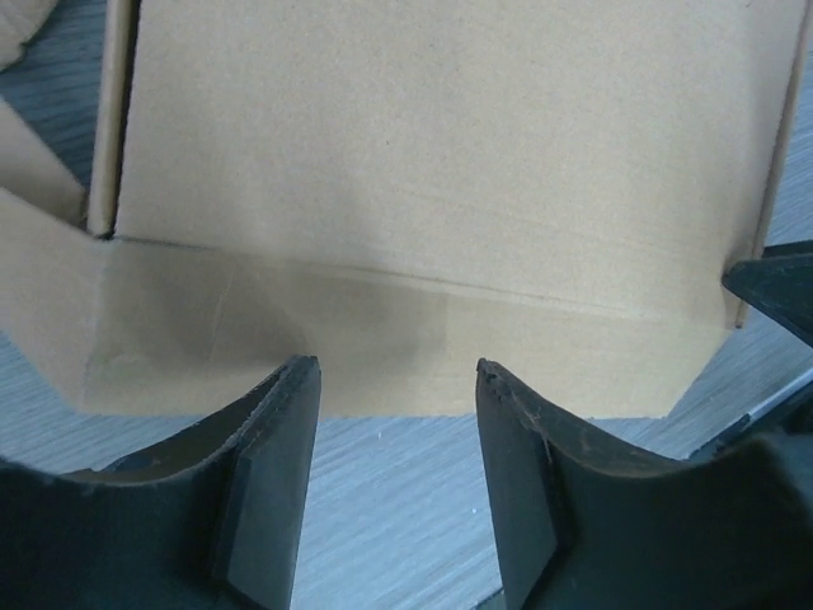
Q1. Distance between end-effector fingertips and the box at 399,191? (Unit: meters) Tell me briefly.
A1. The Euclidean distance from the gripper fingertips to the box at 399,191 is 0.052 meters.

